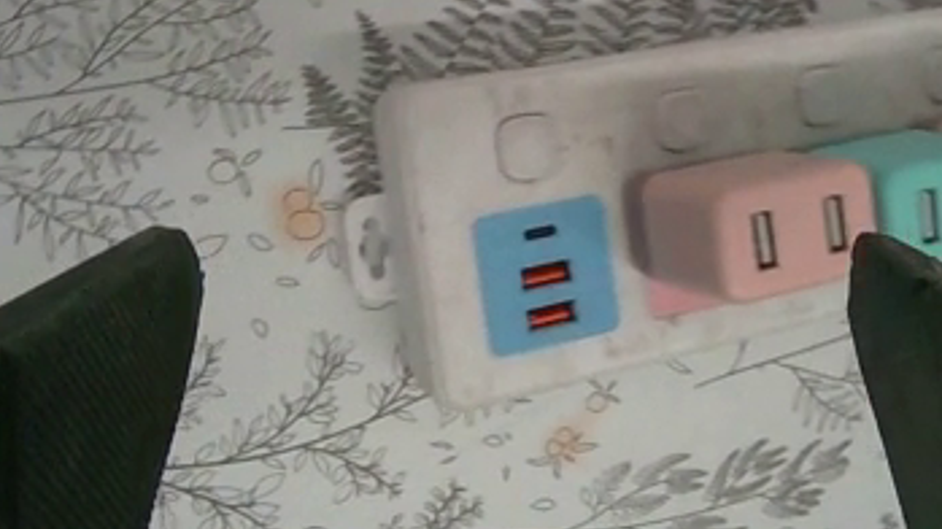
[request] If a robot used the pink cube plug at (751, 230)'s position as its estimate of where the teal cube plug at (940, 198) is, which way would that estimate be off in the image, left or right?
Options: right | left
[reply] left
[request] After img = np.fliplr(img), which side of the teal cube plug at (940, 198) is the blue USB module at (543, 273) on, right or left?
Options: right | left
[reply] right
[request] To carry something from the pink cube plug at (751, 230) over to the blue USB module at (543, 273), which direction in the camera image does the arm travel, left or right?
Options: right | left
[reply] left
